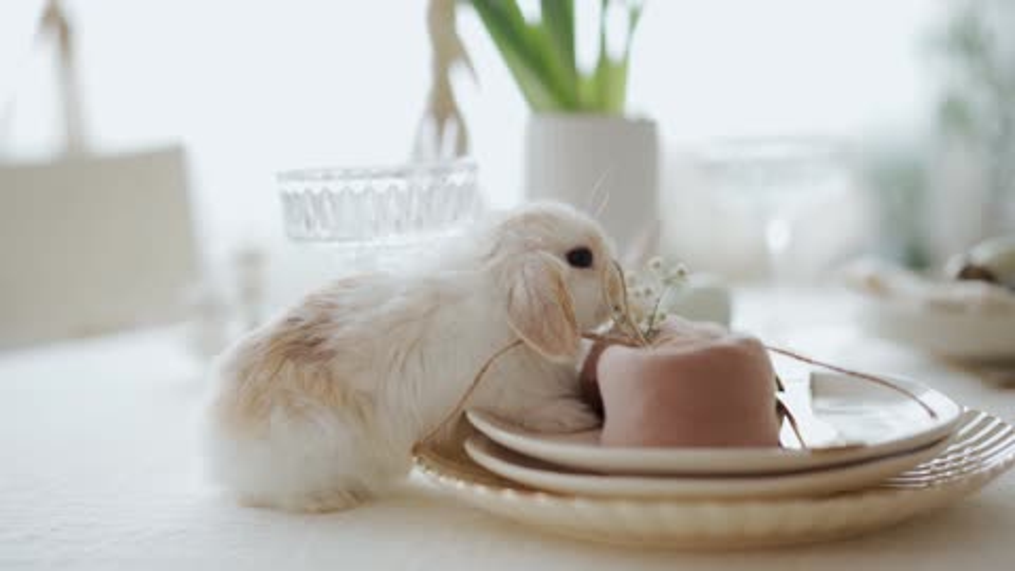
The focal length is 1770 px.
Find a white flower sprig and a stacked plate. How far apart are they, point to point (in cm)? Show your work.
White flower sprig: pixel (652, 292), depth ≈ 88.5 cm
Stacked plate: pixel (736, 472), depth ≈ 72.8 cm
Difference in the image plane ≈ 7.6 cm
Depth difference = 88.5 − 72.8 = 15.7 cm
Straight-line distance = √(difference in the image plane² + depth difference²) = √(7.6² + 15.7²) = 17.4 cm
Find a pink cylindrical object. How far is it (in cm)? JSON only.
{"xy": [690, 390], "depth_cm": 75.2}
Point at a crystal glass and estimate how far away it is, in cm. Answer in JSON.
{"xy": [379, 204], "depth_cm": 96.5}
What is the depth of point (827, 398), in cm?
88.8
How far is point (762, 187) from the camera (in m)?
1.412
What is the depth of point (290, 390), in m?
0.827
